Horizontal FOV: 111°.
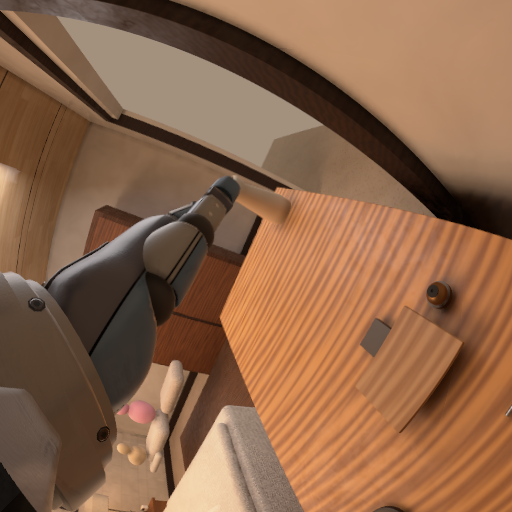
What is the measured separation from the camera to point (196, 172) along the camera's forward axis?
3190 mm

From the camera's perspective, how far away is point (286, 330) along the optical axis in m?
0.713

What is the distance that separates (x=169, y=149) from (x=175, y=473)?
5.173 m

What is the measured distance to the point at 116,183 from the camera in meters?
2.914

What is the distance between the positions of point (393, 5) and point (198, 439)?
3463 millimetres

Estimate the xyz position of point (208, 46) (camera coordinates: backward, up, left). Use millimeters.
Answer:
(-353, 362, 82)

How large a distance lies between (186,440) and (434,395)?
356.8cm

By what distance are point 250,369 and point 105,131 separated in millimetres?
3246

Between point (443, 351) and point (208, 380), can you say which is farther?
point (208, 380)

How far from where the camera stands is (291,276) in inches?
30.97

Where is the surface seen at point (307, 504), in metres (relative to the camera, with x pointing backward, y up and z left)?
(-0.383, -0.532, -0.110)

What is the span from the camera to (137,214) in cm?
311.2

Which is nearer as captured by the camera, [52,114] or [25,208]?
[52,114]

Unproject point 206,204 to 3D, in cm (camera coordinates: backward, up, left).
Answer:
(-11.7, 2.3, 2.2)

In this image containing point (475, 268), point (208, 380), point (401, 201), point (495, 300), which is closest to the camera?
point (495, 300)

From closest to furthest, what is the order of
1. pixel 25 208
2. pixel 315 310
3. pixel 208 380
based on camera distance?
pixel 315 310
pixel 25 208
pixel 208 380

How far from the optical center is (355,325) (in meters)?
0.503

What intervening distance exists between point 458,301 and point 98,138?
11.823 ft

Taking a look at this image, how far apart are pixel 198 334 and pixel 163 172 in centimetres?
203.3

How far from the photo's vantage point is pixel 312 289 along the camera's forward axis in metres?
0.674

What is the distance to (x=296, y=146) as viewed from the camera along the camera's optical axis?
3497 mm

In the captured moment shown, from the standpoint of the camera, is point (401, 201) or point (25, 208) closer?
point (401, 201)

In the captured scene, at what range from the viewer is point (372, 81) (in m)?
0.335
